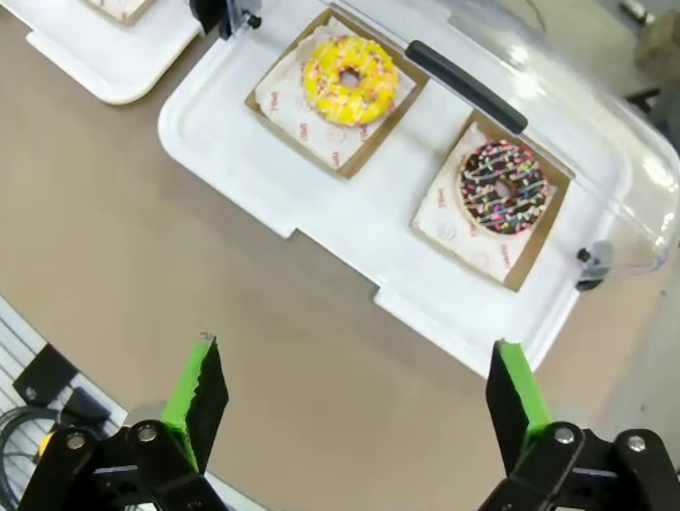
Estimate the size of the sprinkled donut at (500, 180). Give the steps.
Real span ≈ 9.2 cm
Edges: (482, 147), (523, 230)
Span in the image = sqrt((523 - 482)^2 + (230 - 147)^2) = 93 px
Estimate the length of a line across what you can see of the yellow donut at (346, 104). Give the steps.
Real span ≈ 9.5 cm
Edges: (317, 47), (384, 114)
Span in the image = sqrt((384 - 317)^2 + (114 - 47)^2) = 95 px
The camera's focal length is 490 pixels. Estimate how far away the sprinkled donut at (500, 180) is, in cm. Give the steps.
Depth = focal length * real span / span in the image = 490 * 9.2 / 93 = 48.5 cm
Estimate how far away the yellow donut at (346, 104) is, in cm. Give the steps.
Depth = focal length * real span / span in the image = 490 * 9.5 / 95 = 49.0 cm
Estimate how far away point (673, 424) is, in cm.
125.6
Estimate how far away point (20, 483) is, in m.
0.542
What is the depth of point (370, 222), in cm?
48.3
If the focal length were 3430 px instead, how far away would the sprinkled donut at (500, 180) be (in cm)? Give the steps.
Depth = focal length * real span / span in the image = 3430 * 9.2 / 93 = 339.3 cm
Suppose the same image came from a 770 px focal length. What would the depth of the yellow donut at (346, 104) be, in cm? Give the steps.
Depth = focal length * real span / span in the image = 770 * 9.5 / 95 = 77.0 cm
